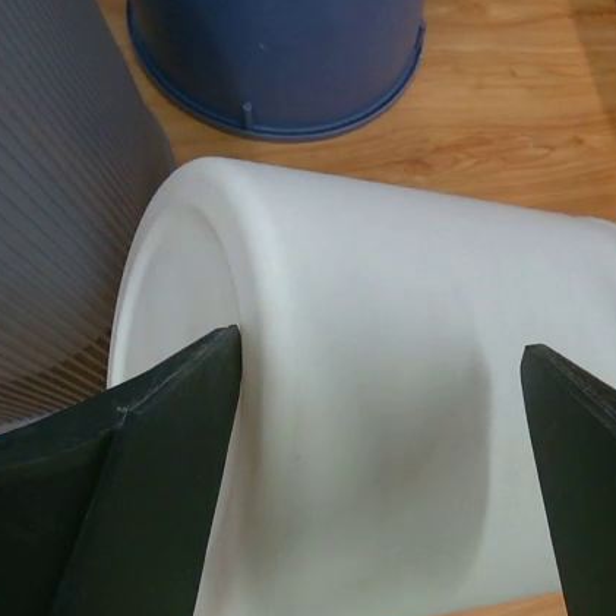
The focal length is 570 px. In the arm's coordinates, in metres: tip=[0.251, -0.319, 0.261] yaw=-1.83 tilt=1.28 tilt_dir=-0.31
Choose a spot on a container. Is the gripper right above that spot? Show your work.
Container: at (382, 504)
Spot straight below the gripper: (386, 352)
Error right in the picture: about 0.001 m
Error up in the picture: about -0.037 m
Picture right, in the arm's axes = (cos(yaw), sin(yaw)) = (cos(-1.83), sin(-1.83)) = (-0.256, -0.967)
Picture up, in the arm's axes = (-sin(yaw), cos(yaw)) = (0.967, -0.256)
Move = error right * picture right + error up * picture up = 0.001 * (-0.256, -0.967) + (-0.037) * (0.967, -0.256) = (-0.036, 0.009) m
New position = tip + move = (0.251, -0.319) + (-0.036, 0.009) = (0.215, -0.310) m
Length of the move = sqrt((-0.036)^2 + 0.009^2) = 0.037 m
Lined up (within 0.02 m)? 0.037 >= 0.02, so no
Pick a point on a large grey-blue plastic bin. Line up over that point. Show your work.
Large grey-blue plastic bin: at (278, 31)
Spot straight below the gripper: (386, 352)
Error right in the picture: about -0.050 m
Error up in the picture: about 0.236 m
Picture right, in the arm's axes = (cos(yaw), sin(yaw)) = (cos(-1.83), sin(-1.83)) = (-0.256, -0.967)
Picture up, in the arm's axes = (-sin(yaw), cos(yaw)) = (0.967, -0.256)
Move = error right * picture right + error up * picture up = -0.050 * (-0.256, -0.967) + 0.236 * (0.967, -0.256) = (0.241, -0.012) m
New position = tip + move = (0.251, -0.319) + (0.241, -0.012) = (0.492, -0.331) m
Length of the move = sqrt(0.241^2 + (-0.012)^2) = 0.241 m
Lined up to begin with (within 0.02 m)? 0.241 >= 0.02, so no
